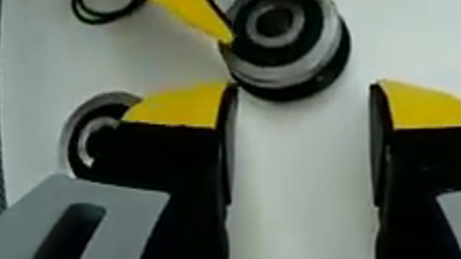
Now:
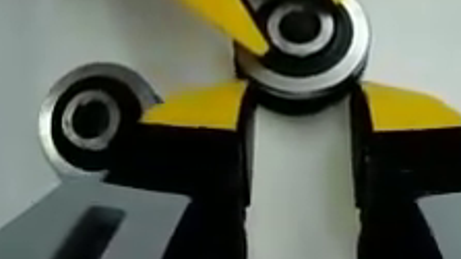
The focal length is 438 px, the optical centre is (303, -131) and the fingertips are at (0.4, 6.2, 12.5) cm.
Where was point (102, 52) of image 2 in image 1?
[111, 84]
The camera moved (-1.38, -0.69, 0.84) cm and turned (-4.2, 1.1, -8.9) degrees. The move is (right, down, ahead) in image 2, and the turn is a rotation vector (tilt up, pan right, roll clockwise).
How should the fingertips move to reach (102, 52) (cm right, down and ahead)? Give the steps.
In image 1: (111, 84)
Lens distortion: too large to triangulate
Depth by eye ≈ 13.9 cm
Right of the camera ≈ -7.4 cm
Down from the camera ≈ 6.7 cm
From the fingertips = (right, down, depth) − fingertips = (-7.4, 6.7, 13.9) − (0.4, 6.2, 12.5) = (-7.8, 0.5, 1.4) cm
Between the fingers? no
